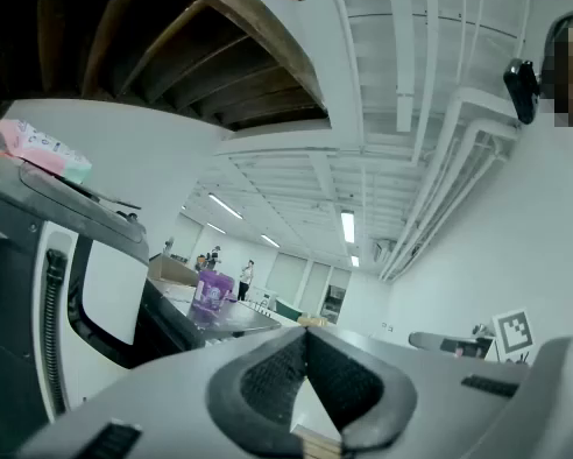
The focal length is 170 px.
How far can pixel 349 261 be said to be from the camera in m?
4.757

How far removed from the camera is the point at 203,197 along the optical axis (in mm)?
4685

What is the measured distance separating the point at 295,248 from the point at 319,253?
81.0 cm

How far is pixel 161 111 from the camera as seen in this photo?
123.5 centimetres

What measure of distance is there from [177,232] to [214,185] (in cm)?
241.3

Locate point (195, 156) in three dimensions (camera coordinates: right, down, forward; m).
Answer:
(-0.972, -0.773, 1.708)

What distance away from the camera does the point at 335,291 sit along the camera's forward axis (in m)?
4.812

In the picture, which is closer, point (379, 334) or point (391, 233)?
point (391, 233)

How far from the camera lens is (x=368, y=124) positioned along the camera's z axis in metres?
1.318

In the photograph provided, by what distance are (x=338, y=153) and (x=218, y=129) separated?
4.514ft

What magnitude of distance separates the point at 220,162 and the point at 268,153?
1.337 metres

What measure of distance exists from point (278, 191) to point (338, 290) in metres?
3.384

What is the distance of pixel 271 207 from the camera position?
159.12 inches

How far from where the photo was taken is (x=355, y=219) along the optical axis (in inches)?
113.10

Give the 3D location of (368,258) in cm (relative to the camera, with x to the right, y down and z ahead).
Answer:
(213.9, 73.7, 422.6)

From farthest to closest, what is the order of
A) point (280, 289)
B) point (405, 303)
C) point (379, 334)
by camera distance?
point (280, 289) → point (379, 334) → point (405, 303)

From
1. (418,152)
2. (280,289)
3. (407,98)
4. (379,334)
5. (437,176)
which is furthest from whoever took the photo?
(280,289)

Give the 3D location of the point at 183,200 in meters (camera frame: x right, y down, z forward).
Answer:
(-1.092, -0.309, 1.736)

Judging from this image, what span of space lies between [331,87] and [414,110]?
0.641 m

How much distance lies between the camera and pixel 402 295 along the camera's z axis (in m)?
3.170

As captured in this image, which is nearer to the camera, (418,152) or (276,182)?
(418,152)

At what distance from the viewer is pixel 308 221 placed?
4061mm

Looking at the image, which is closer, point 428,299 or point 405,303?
point 428,299
